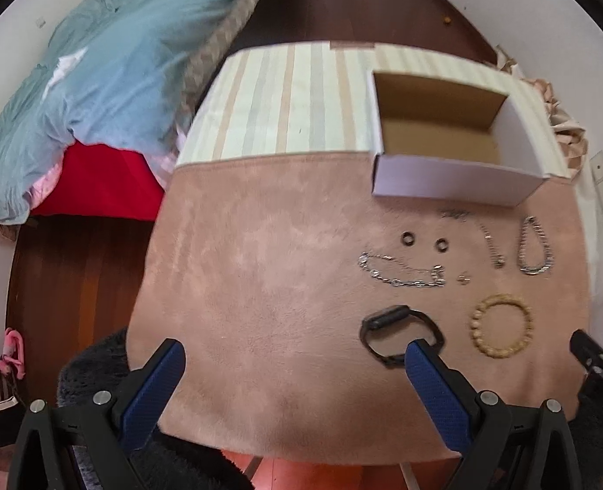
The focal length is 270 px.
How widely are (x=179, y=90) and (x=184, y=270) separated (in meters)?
0.32

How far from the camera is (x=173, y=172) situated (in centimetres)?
32.1

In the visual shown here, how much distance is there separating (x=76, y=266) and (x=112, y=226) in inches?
10.85

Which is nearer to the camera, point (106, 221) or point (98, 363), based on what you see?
point (98, 363)

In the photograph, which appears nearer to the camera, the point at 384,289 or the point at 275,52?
the point at 384,289

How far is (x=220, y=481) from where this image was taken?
0.614ft

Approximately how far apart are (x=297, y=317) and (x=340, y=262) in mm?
65

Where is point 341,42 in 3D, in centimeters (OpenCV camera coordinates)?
(7.2, -35.1, 36.3)

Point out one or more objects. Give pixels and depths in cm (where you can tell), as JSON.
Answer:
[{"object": "striped cloth", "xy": [292, 106], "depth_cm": 32.4}, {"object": "pink mat", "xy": [270, 272], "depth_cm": 25.9}, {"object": "black band", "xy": [383, 322]}, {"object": "open white box", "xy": [445, 176], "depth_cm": 21.8}, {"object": "blue duvet", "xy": [117, 75], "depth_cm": 26.7}]

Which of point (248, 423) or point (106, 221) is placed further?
point (106, 221)

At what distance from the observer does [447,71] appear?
1.040 feet

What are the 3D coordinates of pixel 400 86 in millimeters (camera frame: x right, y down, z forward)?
(112, -181, 252)

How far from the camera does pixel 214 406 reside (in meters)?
0.22

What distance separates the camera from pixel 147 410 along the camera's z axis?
2.65 inches

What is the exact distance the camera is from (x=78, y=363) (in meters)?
0.20

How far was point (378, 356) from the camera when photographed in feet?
0.70

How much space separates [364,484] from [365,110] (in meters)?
0.84

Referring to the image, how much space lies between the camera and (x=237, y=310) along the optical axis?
0.824 ft
